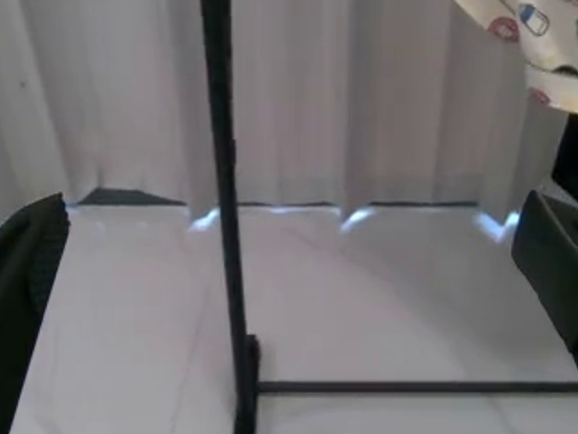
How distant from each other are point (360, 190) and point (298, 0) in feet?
1.681

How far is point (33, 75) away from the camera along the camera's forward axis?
4.762ft

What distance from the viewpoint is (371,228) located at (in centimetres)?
151.1

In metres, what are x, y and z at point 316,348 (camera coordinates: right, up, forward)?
(0.055, -0.257, 1.147)

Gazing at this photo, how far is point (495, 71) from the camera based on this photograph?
4.698 feet

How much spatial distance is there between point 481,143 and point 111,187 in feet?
3.308

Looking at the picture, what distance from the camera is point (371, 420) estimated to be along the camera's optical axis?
0.986 metres

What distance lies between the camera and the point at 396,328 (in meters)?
1.202

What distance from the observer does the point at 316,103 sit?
1490 millimetres

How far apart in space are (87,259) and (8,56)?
0.560m

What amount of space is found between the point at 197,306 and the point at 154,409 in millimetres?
291

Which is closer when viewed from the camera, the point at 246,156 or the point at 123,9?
the point at 123,9

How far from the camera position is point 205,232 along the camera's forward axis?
148.4cm

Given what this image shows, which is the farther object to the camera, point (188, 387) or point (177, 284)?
point (177, 284)

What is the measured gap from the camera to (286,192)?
1613mm

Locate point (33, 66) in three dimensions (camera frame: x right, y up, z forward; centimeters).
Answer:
(-64.0, 37.9, 143.6)

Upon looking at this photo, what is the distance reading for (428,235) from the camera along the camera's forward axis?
148.9cm

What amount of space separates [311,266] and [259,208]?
29.1 cm

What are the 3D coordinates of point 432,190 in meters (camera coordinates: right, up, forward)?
(0.388, 0.068, 1.617)

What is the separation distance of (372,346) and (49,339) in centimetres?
64.2

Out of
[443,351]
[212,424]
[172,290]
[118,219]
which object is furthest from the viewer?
[118,219]

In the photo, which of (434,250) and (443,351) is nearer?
(443,351)

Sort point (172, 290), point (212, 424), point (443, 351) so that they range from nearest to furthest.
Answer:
point (212, 424) → point (443, 351) → point (172, 290)
